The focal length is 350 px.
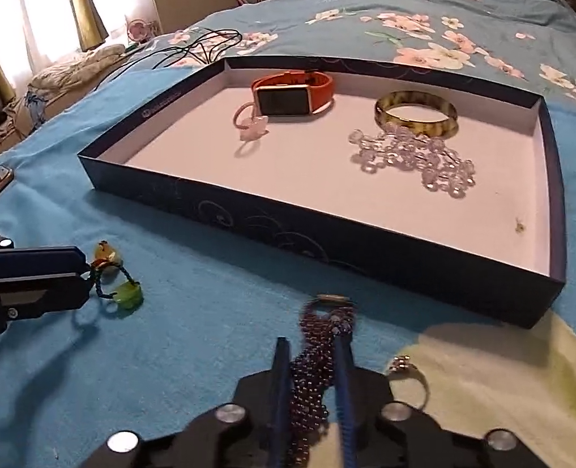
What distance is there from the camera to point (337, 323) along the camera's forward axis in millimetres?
128

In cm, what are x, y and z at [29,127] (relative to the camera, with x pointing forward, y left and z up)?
(154.3, 150.7, 65.2)

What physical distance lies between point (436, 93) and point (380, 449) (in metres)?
0.256

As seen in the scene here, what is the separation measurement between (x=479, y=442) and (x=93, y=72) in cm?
239.6

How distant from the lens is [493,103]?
0.218 meters

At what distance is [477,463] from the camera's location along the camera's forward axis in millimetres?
56

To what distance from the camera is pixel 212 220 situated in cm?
18.0

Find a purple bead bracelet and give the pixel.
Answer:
[308, 381]

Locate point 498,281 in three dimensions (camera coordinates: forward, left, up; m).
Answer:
(0.107, -0.075, -0.016)

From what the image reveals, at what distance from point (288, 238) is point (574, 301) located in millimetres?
138

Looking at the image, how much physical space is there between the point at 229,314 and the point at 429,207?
112mm

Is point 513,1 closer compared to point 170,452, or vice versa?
point 170,452

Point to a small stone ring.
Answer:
(407, 372)

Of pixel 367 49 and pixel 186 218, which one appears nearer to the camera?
pixel 186 218

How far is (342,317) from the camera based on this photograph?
0.429 feet

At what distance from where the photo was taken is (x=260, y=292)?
15.0cm

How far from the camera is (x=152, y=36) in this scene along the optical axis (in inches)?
83.31

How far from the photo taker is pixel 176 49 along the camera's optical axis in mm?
894

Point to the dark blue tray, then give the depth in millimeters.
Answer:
(308, 238), 147 millimeters
